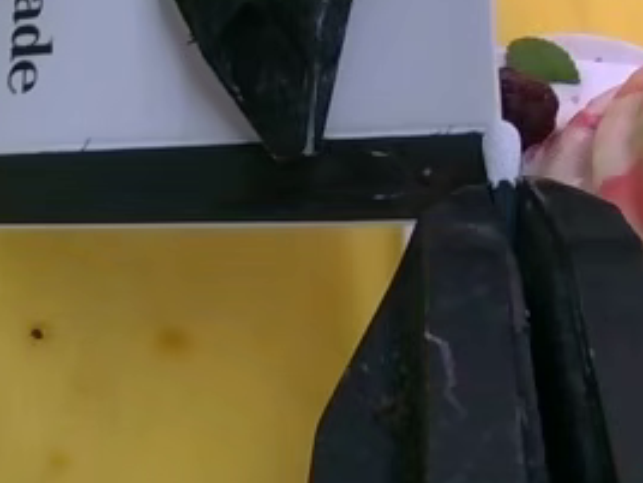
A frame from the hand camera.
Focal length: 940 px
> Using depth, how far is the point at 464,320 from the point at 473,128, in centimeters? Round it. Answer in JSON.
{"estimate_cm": 4}
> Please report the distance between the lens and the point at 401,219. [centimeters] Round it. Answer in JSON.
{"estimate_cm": 11}
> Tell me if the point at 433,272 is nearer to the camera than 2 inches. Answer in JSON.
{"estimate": false}
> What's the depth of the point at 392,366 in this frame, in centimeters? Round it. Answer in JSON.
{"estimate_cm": 7}
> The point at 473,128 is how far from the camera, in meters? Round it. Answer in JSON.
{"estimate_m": 0.10}
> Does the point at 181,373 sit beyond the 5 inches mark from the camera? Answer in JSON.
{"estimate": true}
